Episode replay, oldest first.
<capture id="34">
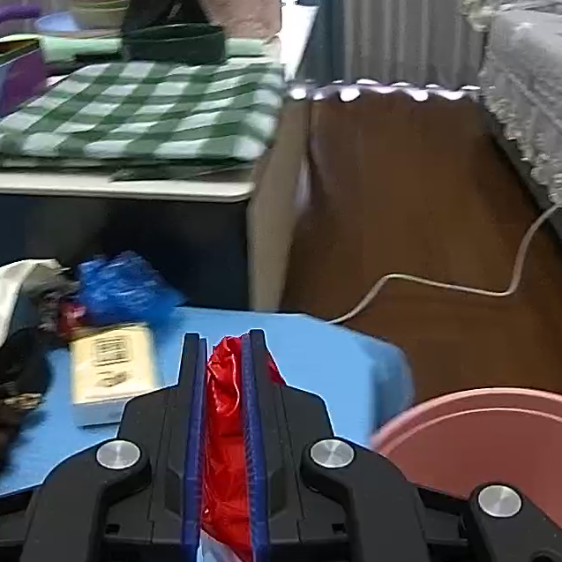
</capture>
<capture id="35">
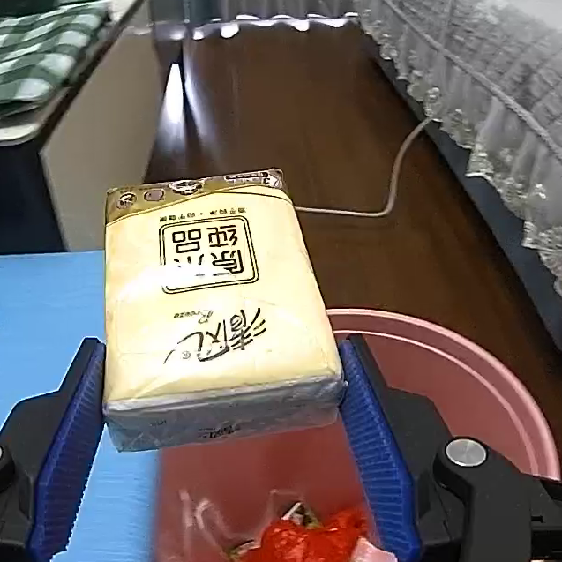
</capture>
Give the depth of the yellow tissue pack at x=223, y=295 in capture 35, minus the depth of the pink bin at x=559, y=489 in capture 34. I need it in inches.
-8.4 in

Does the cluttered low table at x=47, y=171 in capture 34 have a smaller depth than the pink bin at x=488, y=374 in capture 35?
No

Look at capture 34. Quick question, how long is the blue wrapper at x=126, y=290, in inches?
2.9 in

